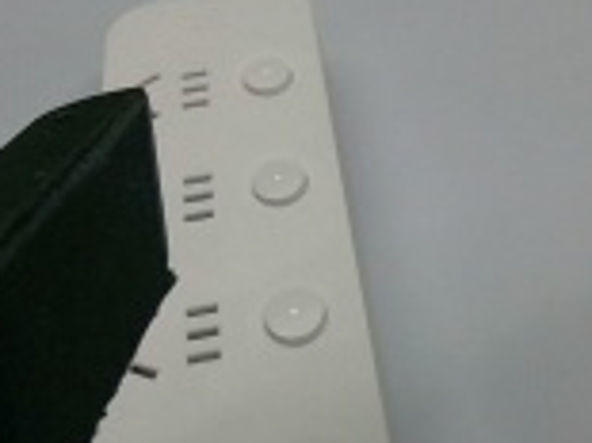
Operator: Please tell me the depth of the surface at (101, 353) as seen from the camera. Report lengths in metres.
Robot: 0.093 m.
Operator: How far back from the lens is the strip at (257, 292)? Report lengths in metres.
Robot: 0.207 m.
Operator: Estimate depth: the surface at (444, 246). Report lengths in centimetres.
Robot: 24.8 cm.
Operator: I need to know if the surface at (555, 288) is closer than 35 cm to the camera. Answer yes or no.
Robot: Yes.
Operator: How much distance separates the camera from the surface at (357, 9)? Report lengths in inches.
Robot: 12.6 in.
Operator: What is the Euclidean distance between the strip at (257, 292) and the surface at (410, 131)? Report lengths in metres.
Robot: 0.097 m.
